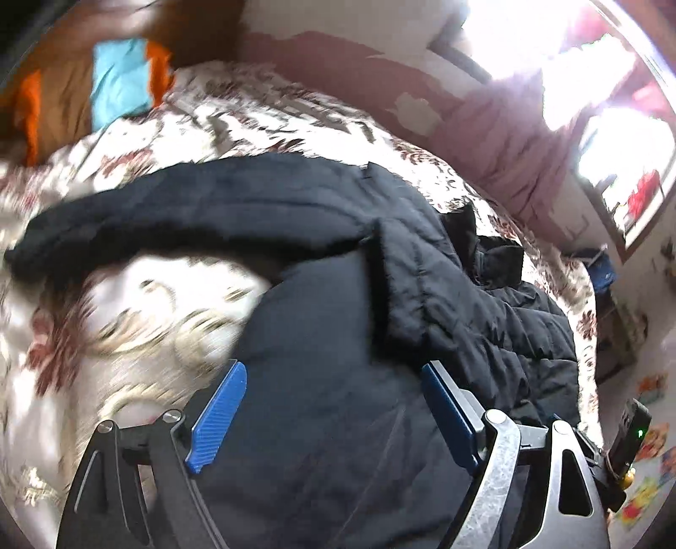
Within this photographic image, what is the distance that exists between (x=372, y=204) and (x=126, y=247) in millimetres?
240

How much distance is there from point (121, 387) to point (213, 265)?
97 mm

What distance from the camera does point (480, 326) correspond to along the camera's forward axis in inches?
10.33

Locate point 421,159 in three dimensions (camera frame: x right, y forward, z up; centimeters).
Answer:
(28.5, 73.1, 43.8)

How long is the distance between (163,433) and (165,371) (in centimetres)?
6.5

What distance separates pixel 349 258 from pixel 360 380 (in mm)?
89

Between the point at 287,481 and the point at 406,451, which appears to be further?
the point at 406,451

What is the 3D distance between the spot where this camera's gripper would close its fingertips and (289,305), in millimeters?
43

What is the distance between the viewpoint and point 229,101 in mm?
597

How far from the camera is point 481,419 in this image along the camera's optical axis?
6.8 cm

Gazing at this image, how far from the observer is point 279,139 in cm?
43.4

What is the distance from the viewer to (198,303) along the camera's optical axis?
13.9 centimetres

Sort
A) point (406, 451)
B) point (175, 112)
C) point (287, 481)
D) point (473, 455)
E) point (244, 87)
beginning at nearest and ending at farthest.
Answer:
1. point (473, 455)
2. point (287, 481)
3. point (406, 451)
4. point (175, 112)
5. point (244, 87)

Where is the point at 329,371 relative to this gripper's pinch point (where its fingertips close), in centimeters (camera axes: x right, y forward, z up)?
(-0.2, 1.0, -0.7)

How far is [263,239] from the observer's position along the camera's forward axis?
168mm

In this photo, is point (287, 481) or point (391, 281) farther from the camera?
point (391, 281)

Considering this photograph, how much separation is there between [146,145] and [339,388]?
0.497m

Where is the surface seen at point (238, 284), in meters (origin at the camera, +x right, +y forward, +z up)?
(-0.061, 0.159, 0.007)

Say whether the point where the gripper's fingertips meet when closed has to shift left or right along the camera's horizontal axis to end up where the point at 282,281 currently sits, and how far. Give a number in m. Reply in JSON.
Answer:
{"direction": "left", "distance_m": 0.033}

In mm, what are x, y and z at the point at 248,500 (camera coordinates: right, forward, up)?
(-39, 88, -95)

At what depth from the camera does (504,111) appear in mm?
704

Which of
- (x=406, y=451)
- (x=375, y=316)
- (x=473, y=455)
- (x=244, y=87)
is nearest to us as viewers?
(x=473, y=455)

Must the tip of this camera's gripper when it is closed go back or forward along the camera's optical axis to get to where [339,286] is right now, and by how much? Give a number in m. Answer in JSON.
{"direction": "forward", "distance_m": 0.041}

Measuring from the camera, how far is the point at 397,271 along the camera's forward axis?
198mm

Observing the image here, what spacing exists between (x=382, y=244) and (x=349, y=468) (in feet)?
0.533

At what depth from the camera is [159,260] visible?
14.5 centimetres

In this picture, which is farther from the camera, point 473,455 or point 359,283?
point 359,283
